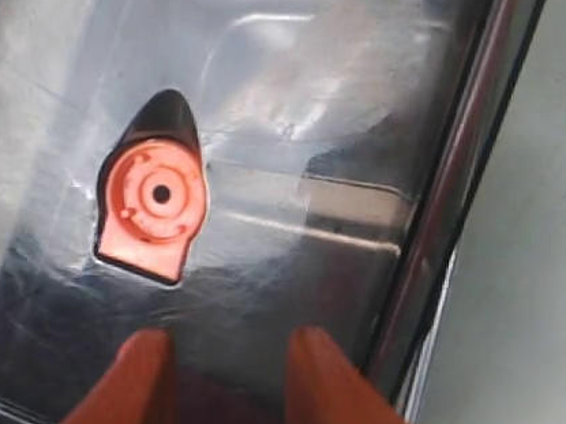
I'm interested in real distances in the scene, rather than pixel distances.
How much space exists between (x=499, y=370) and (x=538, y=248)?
4.2 centimetres

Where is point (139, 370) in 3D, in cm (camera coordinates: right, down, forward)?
(-2.1, 2.3, 9.7)

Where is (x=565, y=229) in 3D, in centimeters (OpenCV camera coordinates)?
(9.3, 0.6, 23.4)

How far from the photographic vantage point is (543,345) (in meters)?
0.227

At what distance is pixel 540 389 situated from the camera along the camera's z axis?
22.4 cm

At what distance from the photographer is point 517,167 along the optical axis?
0.244 metres

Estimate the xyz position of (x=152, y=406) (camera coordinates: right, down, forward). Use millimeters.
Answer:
(-18, 27, 92)

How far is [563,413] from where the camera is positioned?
22.0 cm

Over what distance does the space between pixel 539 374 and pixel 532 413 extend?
0.013m

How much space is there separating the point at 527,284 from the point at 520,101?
0.215 feet

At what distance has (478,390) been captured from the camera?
0.229m

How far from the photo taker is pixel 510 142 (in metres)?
0.247

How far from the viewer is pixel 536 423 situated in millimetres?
221

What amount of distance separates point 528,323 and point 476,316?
16 mm

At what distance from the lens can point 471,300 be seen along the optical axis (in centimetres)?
23.8

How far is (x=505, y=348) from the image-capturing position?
0.230 m
